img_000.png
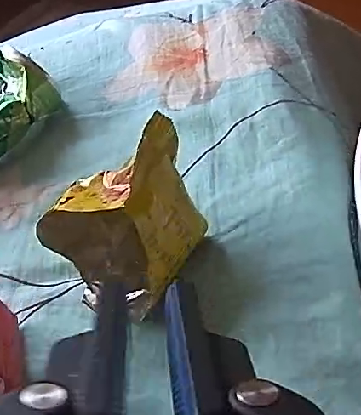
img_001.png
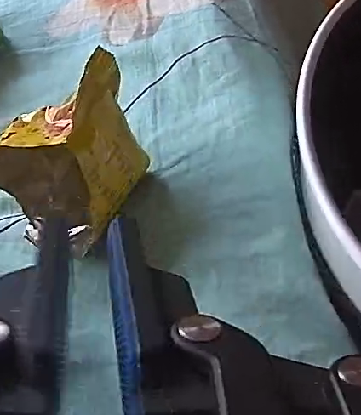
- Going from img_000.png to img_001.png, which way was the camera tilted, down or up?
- down
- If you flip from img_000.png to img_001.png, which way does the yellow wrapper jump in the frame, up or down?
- up
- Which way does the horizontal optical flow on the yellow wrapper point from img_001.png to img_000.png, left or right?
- right
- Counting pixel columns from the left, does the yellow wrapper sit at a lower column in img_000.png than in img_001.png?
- no
